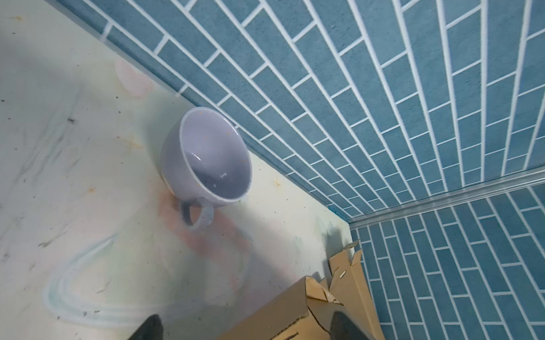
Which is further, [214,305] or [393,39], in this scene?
[393,39]

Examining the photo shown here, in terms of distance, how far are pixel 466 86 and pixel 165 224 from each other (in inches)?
21.09

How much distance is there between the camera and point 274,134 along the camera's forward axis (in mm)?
510

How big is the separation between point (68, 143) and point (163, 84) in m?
0.18

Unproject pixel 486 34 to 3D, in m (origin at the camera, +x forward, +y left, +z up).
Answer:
(0.381, -0.295, 0.175)

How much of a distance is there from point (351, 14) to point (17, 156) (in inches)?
15.90

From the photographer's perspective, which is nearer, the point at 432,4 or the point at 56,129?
the point at 56,129

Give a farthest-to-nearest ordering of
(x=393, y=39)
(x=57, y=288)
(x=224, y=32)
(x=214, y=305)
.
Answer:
(x=393, y=39) > (x=224, y=32) > (x=214, y=305) > (x=57, y=288)

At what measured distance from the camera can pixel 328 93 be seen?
43.4 cm

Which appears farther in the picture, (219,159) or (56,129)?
(219,159)

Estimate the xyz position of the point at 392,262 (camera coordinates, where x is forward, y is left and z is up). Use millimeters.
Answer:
(809, -404, -300)

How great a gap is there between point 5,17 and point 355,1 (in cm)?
38.8

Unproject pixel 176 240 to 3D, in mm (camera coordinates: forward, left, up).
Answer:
(269, 123, -84)

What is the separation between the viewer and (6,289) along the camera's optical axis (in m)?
0.14

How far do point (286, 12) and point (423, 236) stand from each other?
0.78 metres

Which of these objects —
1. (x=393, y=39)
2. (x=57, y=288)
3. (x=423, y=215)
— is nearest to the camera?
(x=57, y=288)

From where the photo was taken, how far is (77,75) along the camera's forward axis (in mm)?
243

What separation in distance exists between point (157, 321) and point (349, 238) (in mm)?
816

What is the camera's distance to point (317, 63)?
1.266ft

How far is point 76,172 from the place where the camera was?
206 millimetres

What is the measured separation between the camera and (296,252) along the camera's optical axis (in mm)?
494

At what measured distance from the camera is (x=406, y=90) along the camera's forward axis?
0.45m

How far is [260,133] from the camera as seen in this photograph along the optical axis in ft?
1.65
